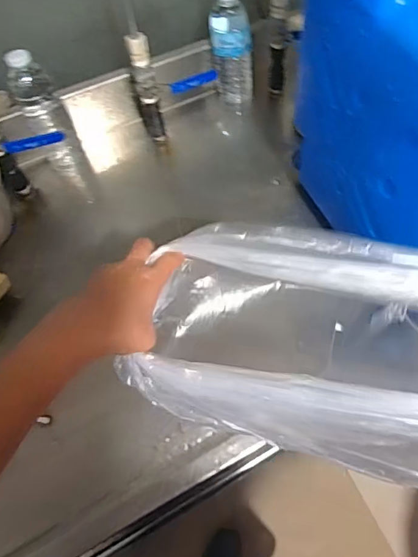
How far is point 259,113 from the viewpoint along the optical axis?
878 mm

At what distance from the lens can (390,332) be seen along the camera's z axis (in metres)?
0.49

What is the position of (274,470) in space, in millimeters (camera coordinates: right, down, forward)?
(224, 614, 1600)

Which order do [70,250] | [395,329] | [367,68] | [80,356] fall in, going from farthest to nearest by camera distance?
[70,250]
[395,329]
[367,68]
[80,356]

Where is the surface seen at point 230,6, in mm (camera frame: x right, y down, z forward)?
(37, -449, 701)

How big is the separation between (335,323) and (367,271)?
11.2 cm

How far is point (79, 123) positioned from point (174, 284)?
1.517 feet

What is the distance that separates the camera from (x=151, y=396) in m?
0.41

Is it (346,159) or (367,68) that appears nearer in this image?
(367,68)

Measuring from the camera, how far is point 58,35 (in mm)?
834

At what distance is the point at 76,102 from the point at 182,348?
1.588 ft

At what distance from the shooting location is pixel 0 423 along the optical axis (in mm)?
346

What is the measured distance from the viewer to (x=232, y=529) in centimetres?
129.0

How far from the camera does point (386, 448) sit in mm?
334

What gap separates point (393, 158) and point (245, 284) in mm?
210

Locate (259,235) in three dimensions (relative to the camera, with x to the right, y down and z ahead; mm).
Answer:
(48, -44, 431)

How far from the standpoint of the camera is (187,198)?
36.76 inches

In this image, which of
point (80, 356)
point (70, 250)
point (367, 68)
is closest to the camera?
point (80, 356)

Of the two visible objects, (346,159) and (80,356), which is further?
(346,159)

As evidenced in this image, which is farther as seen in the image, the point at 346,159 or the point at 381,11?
the point at 346,159

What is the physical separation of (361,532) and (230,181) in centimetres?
107.1

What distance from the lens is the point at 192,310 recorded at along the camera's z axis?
0.53m

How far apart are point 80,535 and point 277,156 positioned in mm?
698
